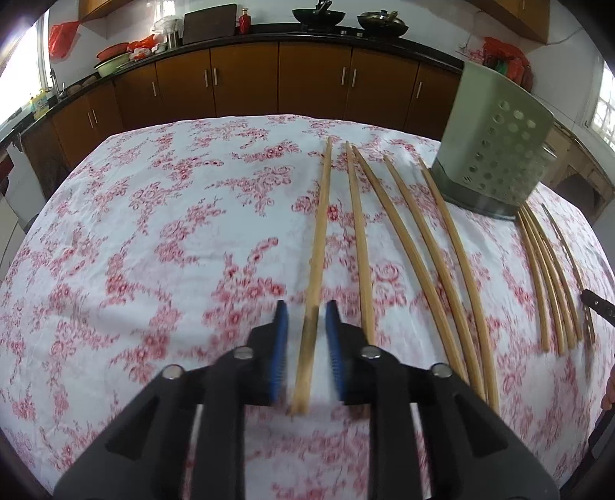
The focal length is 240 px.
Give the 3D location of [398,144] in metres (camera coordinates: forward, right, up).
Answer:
(0.276, 0.122, 0.142)

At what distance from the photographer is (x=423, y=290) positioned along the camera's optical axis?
14.6 cm

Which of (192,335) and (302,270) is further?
(302,270)

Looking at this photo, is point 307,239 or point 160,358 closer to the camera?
point 160,358

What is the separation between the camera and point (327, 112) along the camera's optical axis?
3.923ft

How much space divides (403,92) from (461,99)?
123.2 cm

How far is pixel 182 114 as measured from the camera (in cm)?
115.9

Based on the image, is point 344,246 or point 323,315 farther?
point 344,246

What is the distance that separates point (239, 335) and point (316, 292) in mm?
52

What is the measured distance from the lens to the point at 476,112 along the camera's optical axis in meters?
0.138

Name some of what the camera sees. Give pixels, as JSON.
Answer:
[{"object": "dark worktop", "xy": [308, 33]}]

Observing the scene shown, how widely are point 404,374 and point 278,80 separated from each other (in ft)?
4.544

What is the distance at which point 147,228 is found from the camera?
16.1 cm

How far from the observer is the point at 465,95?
0.485ft

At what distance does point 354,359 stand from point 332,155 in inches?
8.47

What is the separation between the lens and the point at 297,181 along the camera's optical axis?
206 millimetres

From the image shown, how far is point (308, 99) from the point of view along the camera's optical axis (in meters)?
1.133

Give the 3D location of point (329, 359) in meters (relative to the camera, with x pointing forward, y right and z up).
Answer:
(0.116, 0.012, -0.058)
